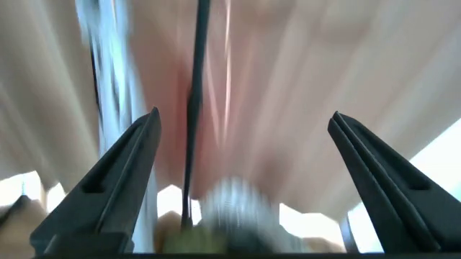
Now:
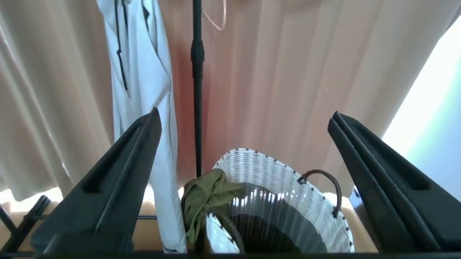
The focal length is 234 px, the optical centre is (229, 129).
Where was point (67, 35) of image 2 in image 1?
[48, 33]
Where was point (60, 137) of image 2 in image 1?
[40, 134]
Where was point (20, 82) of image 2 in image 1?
out of view
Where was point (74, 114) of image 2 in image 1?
[56, 116]
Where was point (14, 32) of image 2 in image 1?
out of view
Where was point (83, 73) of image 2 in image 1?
[66, 78]
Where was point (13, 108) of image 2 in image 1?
out of view
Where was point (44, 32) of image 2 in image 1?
[17, 28]
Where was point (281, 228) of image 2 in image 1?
out of view
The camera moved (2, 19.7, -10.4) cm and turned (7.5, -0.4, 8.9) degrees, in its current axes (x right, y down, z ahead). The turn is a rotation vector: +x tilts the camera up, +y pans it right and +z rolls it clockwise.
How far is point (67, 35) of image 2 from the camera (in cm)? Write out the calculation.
Same point in image 1: (48, 33)
Lens distortion: small
Corrected for the turn = (48, 33) rotated by (-7.5, 0.4, -8.9) degrees = (47, 95)
Disparity in y = 95 - 35 = 60 px
Pixels from centre = 95 - 129 = -34 px
Depth = (focal length * move down - pixels from centre * move ahead) / disparity = (234 * 19.7 - (-34) * (-10.4)) / 60 = (4609.8 - 353.6) / 60 = 4256.2 / 60 = 70.9 cm
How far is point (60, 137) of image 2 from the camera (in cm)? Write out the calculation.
Same point in image 1: (40, 134)
Lens distortion: small
Corrected for the turn = (40, 134) rotated by (-7.5, 0.4, -8.9) degrees = (44, 194)
Disparity in y = 194 - 137 = 57 px
Pixels from centre = 194 - 129 = 65 px
Depth = (focal length * move down - pixels from centre * move ahead) / disparity = (234 * 19.7 - 65 * (-10.4)) / 57 = (4609.8 - (-676)) / 57 = 5285.8 / 57 = 92.7 cm
